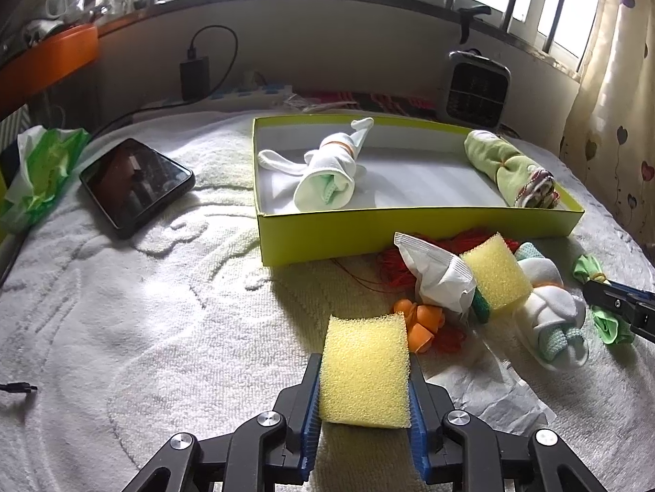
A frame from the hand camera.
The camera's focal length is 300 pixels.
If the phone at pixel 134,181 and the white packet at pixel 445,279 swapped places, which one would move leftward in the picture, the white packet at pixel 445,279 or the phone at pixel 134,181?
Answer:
the white packet
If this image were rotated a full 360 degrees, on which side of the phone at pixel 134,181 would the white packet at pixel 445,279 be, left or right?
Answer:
right
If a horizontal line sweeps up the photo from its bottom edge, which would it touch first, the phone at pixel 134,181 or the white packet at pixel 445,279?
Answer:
the white packet
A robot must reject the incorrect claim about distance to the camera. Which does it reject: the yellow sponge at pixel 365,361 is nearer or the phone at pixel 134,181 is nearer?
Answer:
the phone is nearer
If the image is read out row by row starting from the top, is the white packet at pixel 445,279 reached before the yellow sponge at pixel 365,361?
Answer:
yes
